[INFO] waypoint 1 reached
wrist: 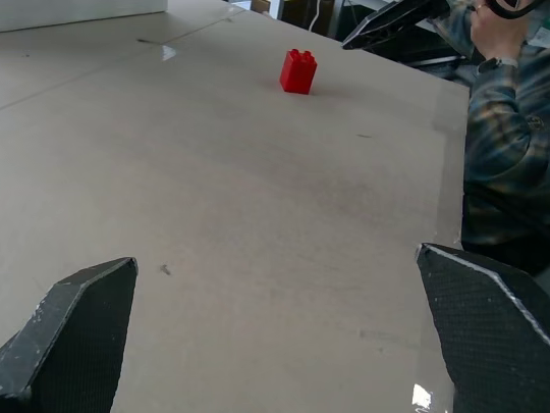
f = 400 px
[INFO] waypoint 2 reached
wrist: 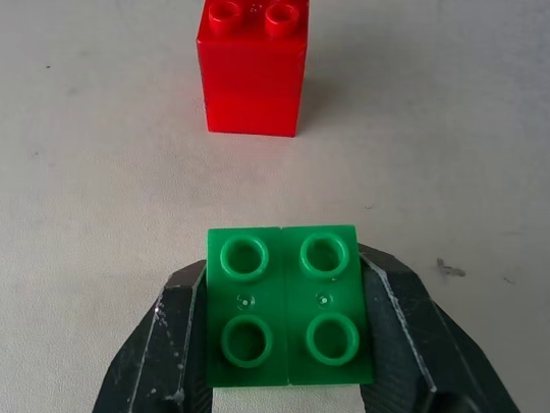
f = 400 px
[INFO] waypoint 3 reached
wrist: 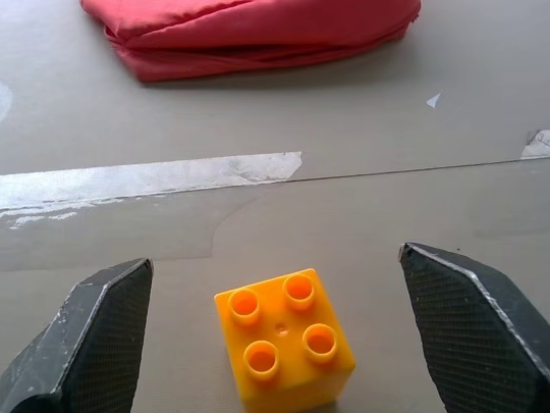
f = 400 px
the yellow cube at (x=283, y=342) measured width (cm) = 3
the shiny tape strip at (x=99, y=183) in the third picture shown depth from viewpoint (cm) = 19
